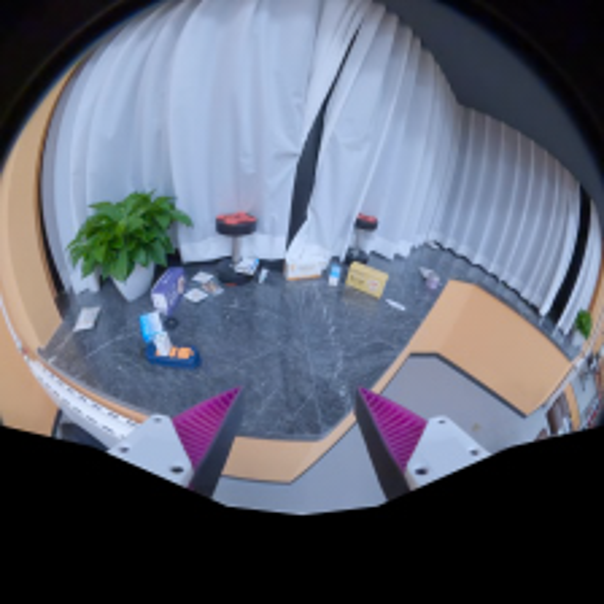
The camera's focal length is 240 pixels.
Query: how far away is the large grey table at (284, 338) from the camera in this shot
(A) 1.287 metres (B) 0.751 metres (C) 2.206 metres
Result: (B)
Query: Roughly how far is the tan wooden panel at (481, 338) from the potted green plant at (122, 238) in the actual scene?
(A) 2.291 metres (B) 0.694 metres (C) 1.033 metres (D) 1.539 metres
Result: (A)
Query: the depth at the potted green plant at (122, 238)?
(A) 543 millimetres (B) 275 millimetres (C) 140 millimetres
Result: (A)
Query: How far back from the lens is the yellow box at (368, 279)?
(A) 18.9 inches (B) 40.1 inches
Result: (B)
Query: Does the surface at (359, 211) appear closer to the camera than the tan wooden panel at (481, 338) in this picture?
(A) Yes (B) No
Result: (A)
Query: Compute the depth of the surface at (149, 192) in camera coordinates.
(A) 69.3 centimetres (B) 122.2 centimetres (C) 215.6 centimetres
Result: (A)
